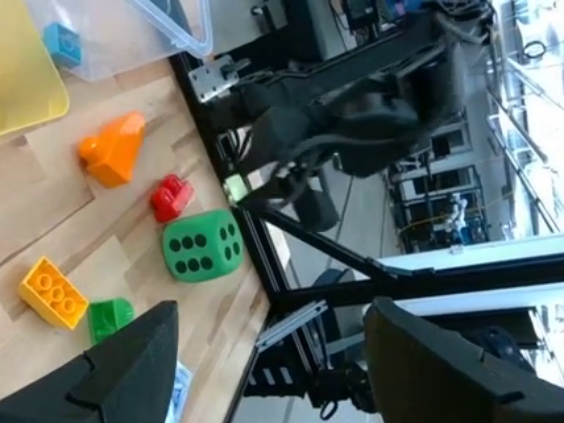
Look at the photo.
### Reading this photo left to right like a line of text, which comes first, the green block located at <203, 241> or the yellow block located at <53, 297>?
the yellow block

### If this image were mirrored left-to-right, would the green block located at <203, 241> then be to the right or left of the yellow block located at <53, 297>?
left

### For the slowest grab of the blue block located at <62, 40>, should the gripper parked at the left or right edge of the picture be used?
right

